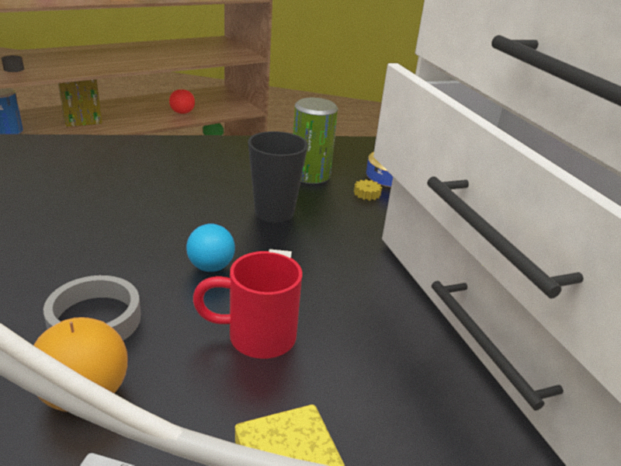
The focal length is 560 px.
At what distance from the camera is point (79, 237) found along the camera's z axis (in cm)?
72.0

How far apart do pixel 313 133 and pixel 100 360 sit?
19.31 inches

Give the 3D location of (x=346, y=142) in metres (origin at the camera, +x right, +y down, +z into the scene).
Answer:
(0.067, -0.169, 1.051)

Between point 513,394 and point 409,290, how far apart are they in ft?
0.608

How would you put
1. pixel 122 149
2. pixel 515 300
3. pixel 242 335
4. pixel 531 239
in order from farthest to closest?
1. pixel 122 149
2. pixel 242 335
3. pixel 515 300
4. pixel 531 239

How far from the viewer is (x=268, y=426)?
17.79 inches

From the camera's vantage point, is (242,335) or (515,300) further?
(242,335)

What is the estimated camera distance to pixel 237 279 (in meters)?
0.575

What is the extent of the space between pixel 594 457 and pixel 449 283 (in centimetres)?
22.2

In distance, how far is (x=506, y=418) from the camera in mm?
528

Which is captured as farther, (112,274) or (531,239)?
(112,274)

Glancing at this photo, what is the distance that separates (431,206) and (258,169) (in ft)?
0.862

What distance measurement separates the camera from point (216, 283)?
55.1 cm

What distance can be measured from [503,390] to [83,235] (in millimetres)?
532

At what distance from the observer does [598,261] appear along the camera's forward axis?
382mm

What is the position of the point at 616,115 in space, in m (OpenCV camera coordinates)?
(0.213, -0.082, 0.393)

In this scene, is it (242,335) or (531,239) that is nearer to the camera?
(531,239)

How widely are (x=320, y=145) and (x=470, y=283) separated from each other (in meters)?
0.366

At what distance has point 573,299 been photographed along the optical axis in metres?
0.407

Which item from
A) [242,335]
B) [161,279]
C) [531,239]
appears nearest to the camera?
[531,239]

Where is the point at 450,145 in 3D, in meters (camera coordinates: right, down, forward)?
(0.131, -0.082, 0.529)

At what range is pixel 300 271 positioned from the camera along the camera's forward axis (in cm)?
55.8

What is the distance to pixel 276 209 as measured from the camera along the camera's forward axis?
0.776 metres
